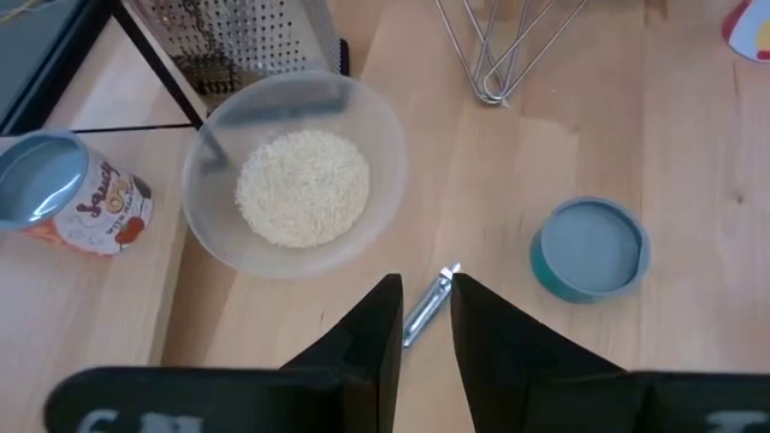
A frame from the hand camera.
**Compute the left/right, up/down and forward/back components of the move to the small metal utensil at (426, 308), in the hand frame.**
Right by 1.5 cm, then down by 8.8 cm, then forward by 12.7 cm

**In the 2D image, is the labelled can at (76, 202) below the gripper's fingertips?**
No

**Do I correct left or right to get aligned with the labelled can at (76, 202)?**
Left

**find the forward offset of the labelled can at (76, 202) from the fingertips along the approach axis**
10.8 cm

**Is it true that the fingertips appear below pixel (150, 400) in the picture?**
No

